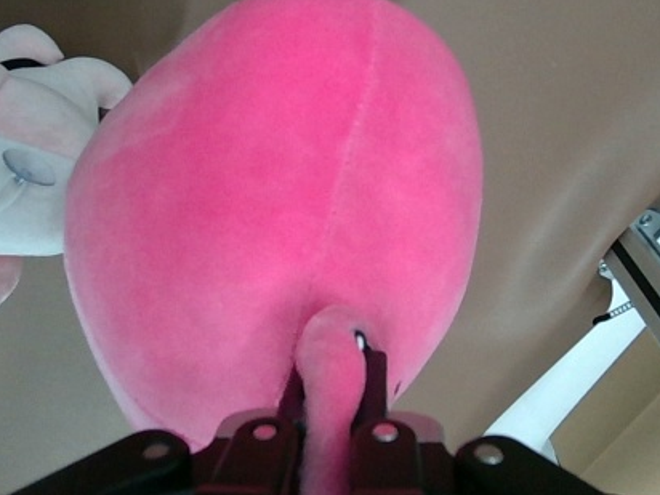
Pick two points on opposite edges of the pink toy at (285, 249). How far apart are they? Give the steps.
Physical size: about 12.4 cm
Edge pixels: (83, 155), (447, 325)
Size in pixels = sqrt((447 - 83)^2 + (325 - 155)^2) = 402 px
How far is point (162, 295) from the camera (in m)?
0.16
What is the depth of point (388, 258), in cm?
16.5
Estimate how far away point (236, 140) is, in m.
0.17
